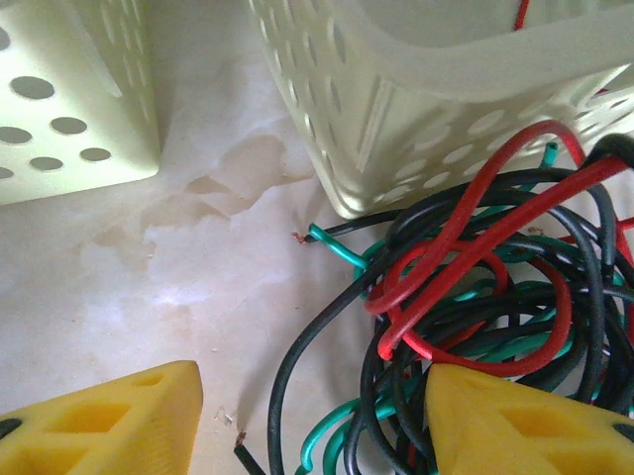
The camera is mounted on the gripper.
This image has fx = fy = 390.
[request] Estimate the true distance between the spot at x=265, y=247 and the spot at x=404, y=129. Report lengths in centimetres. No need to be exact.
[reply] 7
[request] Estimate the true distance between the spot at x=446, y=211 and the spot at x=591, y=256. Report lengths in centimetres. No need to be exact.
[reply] 4
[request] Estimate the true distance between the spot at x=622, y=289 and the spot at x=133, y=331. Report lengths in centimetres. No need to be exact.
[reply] 14
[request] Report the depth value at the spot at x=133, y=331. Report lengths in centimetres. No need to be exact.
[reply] 12
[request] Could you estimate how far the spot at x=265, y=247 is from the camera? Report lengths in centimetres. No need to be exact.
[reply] 14
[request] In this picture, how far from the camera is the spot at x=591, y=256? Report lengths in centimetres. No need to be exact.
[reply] 9
